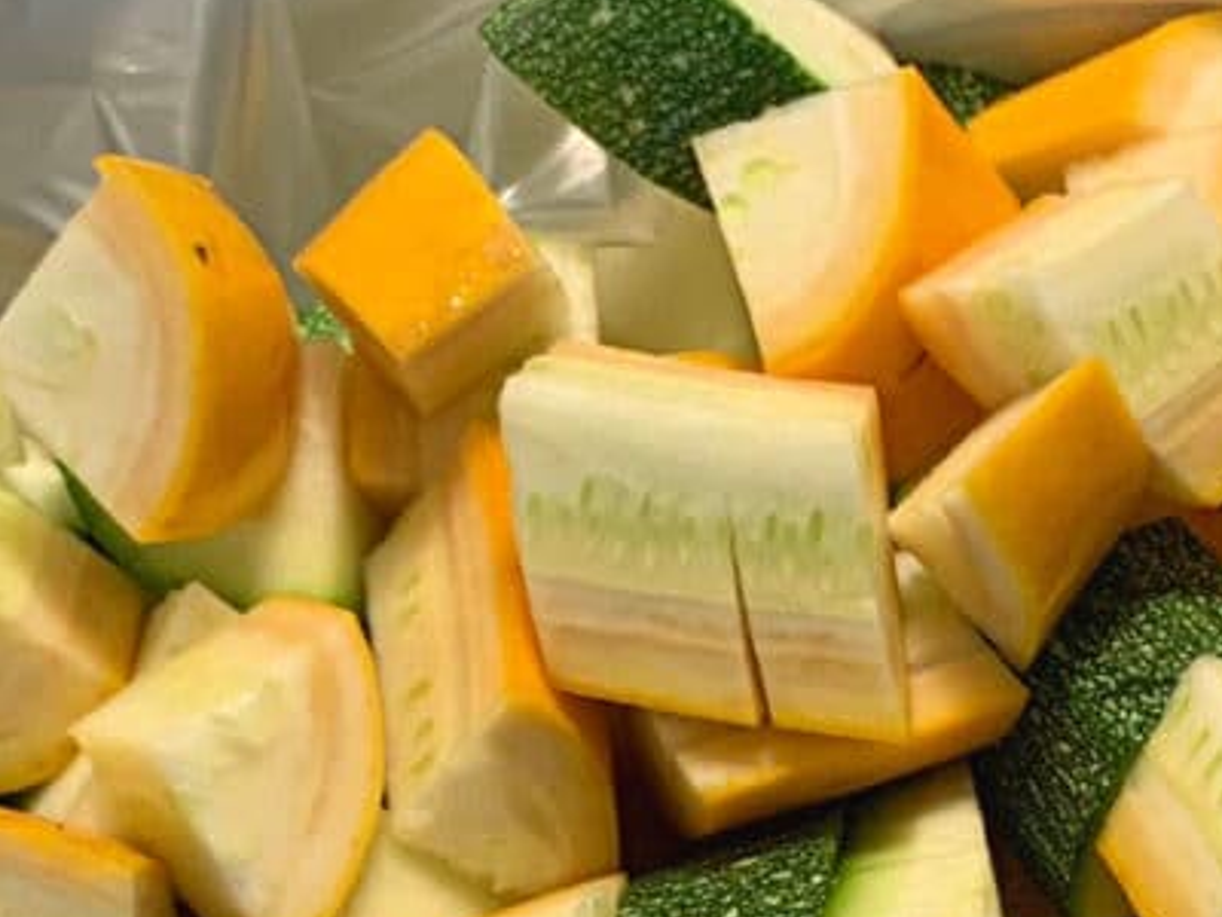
Q: What depth would a depth sensor at the camera report for the yellow squash chunk at [481, 698]? A rough figure will do.
A: 353 millimeters
